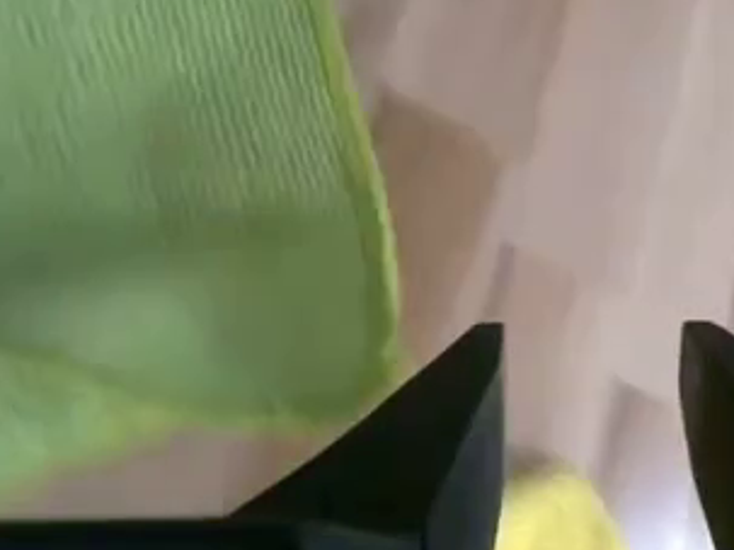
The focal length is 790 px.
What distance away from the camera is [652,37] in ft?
0.703

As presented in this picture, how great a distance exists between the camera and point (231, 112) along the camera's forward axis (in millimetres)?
161

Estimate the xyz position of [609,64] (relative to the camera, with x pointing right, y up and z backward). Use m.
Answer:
(0.067, 0.058, -0.207)

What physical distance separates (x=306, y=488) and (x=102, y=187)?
100 mm

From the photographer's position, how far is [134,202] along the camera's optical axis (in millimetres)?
153

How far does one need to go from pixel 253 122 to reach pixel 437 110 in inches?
1.72

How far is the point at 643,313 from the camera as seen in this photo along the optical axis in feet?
0.694

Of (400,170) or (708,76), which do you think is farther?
(708,76)

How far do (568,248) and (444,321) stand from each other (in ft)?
0.137

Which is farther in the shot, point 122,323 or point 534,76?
point 534,76

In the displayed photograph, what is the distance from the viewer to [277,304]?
6.50 inches

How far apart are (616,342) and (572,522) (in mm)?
48

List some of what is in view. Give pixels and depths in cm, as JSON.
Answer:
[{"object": "lime green towel", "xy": [27, 122], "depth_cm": 14.6}]

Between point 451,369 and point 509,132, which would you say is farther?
point 509,132

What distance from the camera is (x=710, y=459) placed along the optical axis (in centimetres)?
8.7

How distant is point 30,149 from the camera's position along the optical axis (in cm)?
14.6

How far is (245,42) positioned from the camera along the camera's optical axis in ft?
0.531

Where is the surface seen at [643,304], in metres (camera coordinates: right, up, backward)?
(0.077, -0.008, -0.211)
